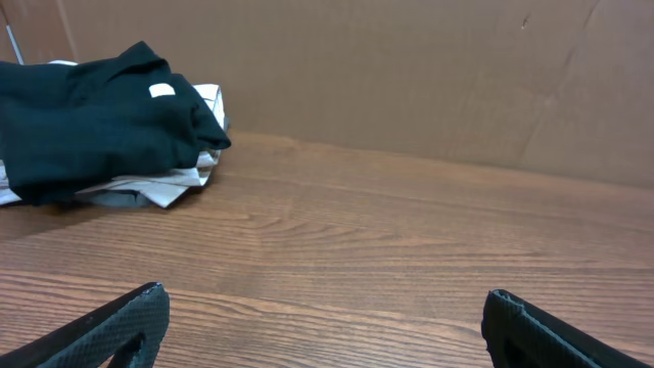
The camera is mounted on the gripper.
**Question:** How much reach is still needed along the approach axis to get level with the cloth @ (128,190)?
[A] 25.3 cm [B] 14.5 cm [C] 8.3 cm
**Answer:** [A]

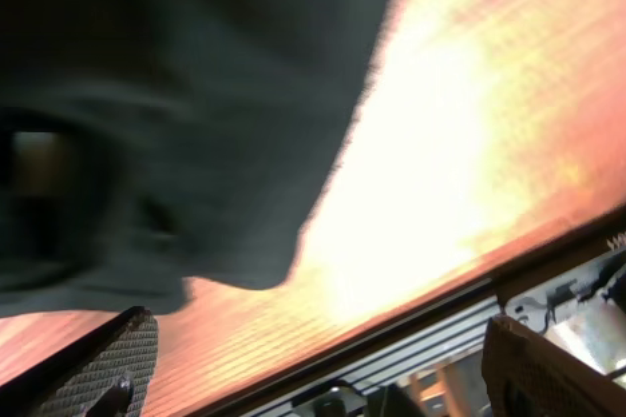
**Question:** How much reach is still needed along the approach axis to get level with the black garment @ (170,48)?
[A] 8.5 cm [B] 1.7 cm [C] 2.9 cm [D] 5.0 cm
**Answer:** [A]

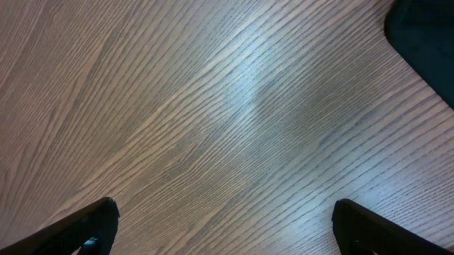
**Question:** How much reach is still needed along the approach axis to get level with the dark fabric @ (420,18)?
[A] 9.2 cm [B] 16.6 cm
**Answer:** [B]

